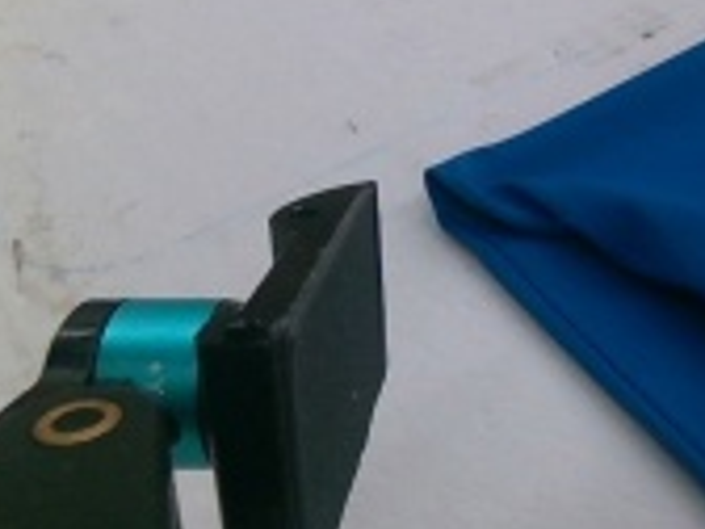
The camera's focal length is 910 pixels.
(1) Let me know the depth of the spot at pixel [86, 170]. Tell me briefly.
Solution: It's roughly 25cm from the lens.
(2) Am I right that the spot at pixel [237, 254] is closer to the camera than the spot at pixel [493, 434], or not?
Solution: No
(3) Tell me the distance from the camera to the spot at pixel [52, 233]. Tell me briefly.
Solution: I'd say 24cm.
